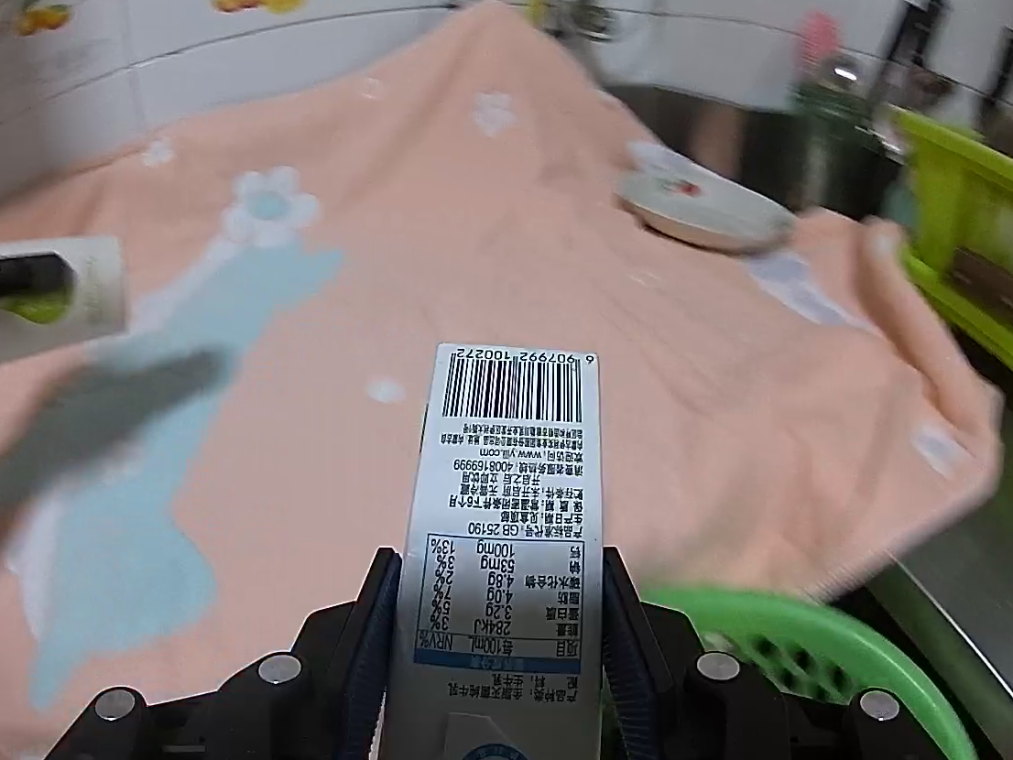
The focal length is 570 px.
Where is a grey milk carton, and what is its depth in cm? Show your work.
Pixel: (508, 532)
Opposite edges: (400, 575), (602, 592)
Span in pixels = √((602 - 400)² + (592 - 575)²) = 203 px
True span ≈ 3.9 cm
Distance from the camera = focal length · true span / span in pixels = 570 · 3.9 / 203 = 11.0 cm
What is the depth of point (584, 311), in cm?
37.4
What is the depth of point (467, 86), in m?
0.498
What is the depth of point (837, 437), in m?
0.274
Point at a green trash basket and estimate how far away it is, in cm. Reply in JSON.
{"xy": [815, 651], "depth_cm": 23.5}
